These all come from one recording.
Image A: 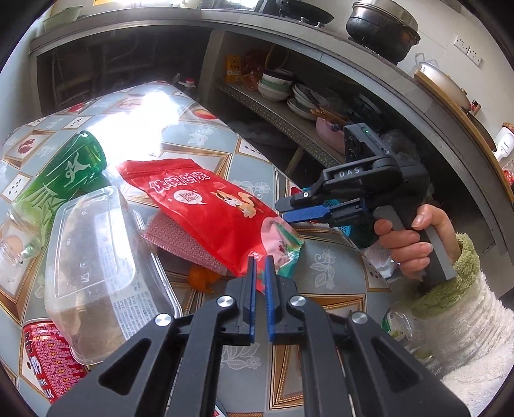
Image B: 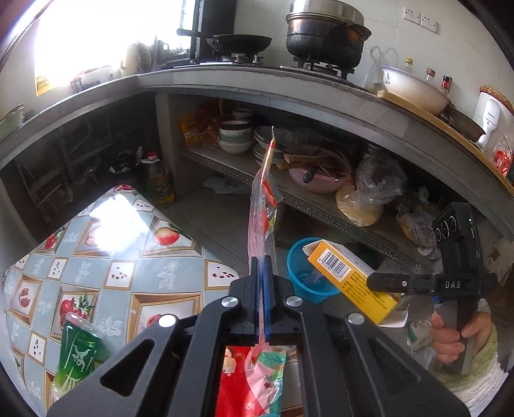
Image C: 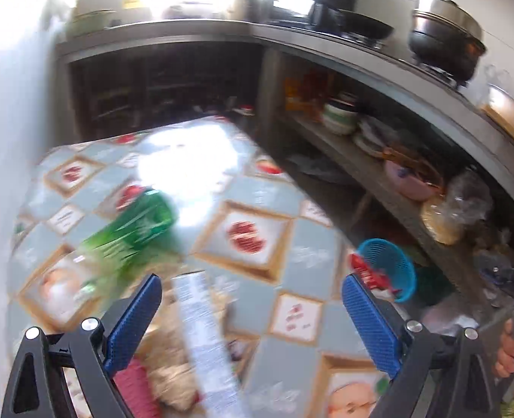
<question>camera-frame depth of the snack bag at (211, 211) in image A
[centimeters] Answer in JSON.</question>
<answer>{"answer_cm": 17.5}</answer>
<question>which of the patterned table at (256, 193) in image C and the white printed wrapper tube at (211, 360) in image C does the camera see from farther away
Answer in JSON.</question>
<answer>{"answer": "patterned table"}</answer>
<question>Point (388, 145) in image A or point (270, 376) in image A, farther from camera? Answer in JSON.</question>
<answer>{"answer": "point (388, 145) in image A"}</answer>
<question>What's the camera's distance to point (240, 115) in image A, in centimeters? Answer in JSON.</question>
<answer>{"answer_cm": 124.1}</answer>
